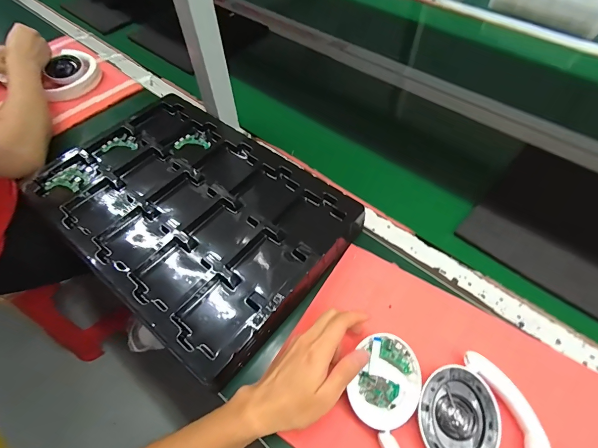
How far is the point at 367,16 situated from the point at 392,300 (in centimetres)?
105.0

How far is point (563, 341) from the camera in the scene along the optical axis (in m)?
0.423

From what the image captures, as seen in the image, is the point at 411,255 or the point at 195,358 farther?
the point at 411,255

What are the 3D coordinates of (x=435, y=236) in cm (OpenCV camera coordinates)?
(50.5, 4.5, 126.7)

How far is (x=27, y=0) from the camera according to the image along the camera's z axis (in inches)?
42.09

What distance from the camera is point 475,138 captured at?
4.001ft

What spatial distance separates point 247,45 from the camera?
1092mm

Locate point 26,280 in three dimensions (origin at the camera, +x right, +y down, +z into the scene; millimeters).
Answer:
(-643, 134, 808)

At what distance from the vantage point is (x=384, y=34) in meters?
1.123

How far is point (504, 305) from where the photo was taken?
17.80 inches

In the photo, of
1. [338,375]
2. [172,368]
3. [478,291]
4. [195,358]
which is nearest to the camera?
[338,375]

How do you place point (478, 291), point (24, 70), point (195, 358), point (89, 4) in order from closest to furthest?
point (195, 358), point (478, 291), point (24, 70), point (89, 4)

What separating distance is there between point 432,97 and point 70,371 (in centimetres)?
153.1

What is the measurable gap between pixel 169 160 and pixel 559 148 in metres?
1.213

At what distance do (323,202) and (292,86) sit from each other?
902mm

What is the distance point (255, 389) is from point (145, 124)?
1.670 feet

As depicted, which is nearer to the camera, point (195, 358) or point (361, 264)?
point (195, 358)

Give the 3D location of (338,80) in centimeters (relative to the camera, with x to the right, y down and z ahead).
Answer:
(14.6, -53.4, 127.0)

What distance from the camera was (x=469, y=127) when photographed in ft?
4.017

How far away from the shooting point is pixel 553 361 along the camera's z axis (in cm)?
40.2

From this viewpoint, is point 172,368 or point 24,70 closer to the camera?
point 24,70

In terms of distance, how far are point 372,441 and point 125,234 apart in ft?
1.376

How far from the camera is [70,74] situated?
2.496 ft
